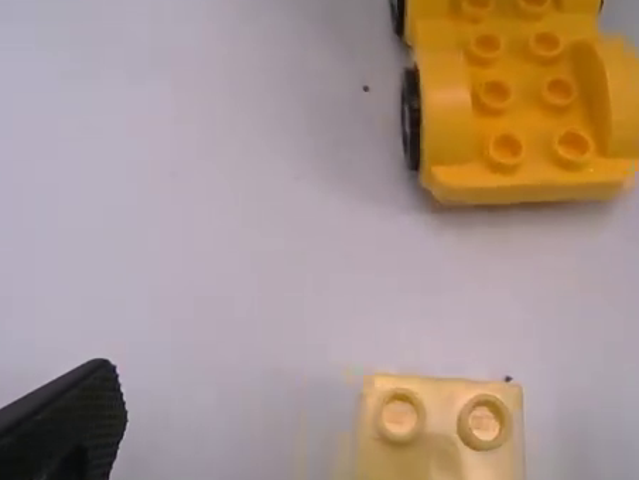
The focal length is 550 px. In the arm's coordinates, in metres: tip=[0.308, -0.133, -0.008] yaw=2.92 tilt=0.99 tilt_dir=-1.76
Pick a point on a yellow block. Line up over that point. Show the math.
Yellow block: at (441, 455)
Spot straight below the gripper: (392, 401)
Gap right in the image ≈ 0.008 m
Gap up in the image ≈ -0.009 m
Image right, in the arm's axes = (cos(yaw), sin(yaw)) = (cos(2.92), sin(2.92)) = (-0.976, 0.220)
Image up, in the arm's axes = (-sin(yaw), cos(yaw)) = (-0.220, -0.976)
Move = gap right · image right + gap up · image up = 0.008 · (-0.976, 0.220) + (-0.009) · (-0.220, -0.976) = (-0.006, 0.011) m
Goal = tip + move = (0.308, -0.133) + (-0.006, 0.011) = (0.302, -0.122) m
Length of the move = √((-0.006)² + 0.011²) = 0.013 m
Lined up before moving (within 0.02 m)? 0.013 < 0.02, so yes
